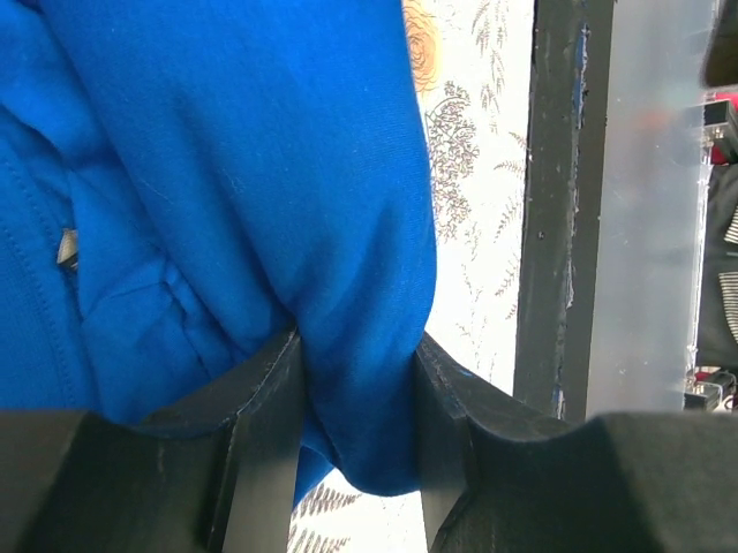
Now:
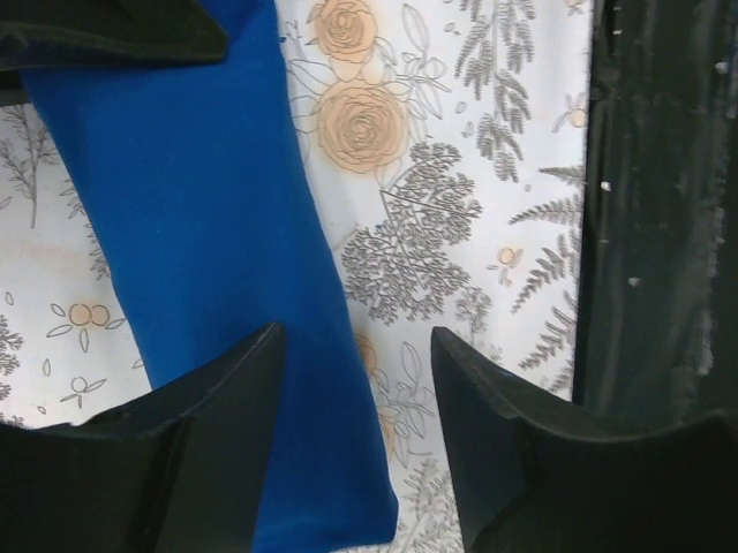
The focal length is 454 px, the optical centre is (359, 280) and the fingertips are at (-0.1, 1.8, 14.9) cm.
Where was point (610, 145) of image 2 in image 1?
[533, 127]
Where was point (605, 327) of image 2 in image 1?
[529, 266]
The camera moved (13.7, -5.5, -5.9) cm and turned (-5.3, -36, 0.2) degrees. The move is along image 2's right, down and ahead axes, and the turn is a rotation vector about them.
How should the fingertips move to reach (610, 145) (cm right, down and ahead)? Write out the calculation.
Same point in image 1: (533, 127)
Lens distortion: small
Without the rotation = (533, 127) rotated by (5.3, 36, -0.2) degrees = (1089, -61)
Disparity in x = 1089 − 610 = 479 px
Pixels from centre = 1089 − 359 = 730 px
Depth = (focal length × move right − pixels from centre × move ahead) ÷ disparity = (454 × 13.7 − 730 × (-5.9)) ÷ 479 = (6219.8 − (-4307)) ÷ 479 = 10526.8 ÷ 479 = 22.0 cm
Right of the camera ≈ 12.4 cm
Down from the camera ≈ -6.6 cm
From the fingertips = (right, down, depth) − fingertips = (12.4, -6.6, 22.0) − (-0.1, 1.8, 14.9) = (12.5, -8.4, 7.1) cm
Between the fingers? no
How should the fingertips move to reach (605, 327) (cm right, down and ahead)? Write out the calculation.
Same point in image 1: (529, 266)
Lens distortion: small
Without the rotation = (529, 266) rotated by (5.3, 36, -0.2) degrees = (1052, 195)
Disparity in x = 1052 − 605 = 447 px
Pixels from centre = 1052 − 359 = 693 px
Depth = (focal length × move right − pixels from centre × move ahead) ÷ disparity = (454 × 13.7 − 693 × (-5.9)) ÷ 447 = (6219.8 − (-4088.7)) ÷ 447 = 10308.5 ÷ 447 = 23.1 cm
Right of the camera = (x − centre x) × depth ÷ focal length = (605 − 359) × 23.1 ÷ 454 = 12.5 cm
Down from the camera = (y − centre y) × depth ÷ focal length = (327 − 280) × 23.1 ÷ 454 = 2.4 cm
From the fingertips = (right, down, depth) − fingertips = (12.5, 2.4, 23.1) − (-0.1, 1.8, 14.9) = (12.6, 0.6, 8.2) cm
Between the fingers? no
